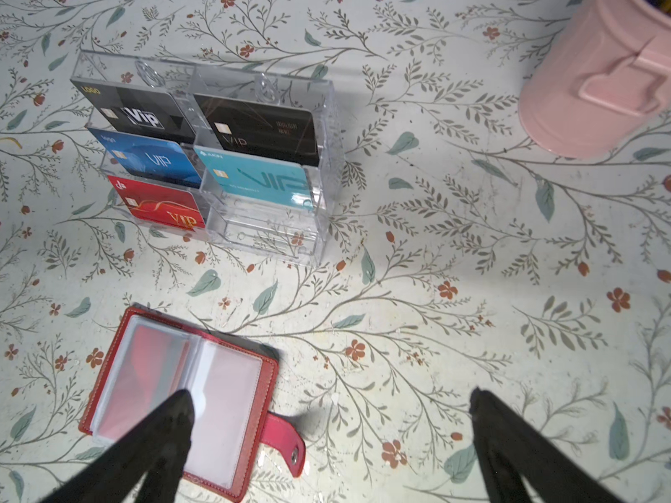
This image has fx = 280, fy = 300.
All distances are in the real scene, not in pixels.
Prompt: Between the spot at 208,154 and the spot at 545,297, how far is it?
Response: Roughly 28.2 centimetres.

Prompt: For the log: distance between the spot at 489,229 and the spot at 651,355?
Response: Roughly 14.0 centimetres.

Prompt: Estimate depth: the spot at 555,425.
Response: Roughly 21.2 centimetres.

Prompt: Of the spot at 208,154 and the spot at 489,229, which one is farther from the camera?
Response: The spot at 489,229.

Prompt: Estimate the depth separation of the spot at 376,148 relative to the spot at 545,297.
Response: Roughly 4.3 centimetres.

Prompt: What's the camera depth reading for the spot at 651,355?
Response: Roughly 21.3 centimetres.

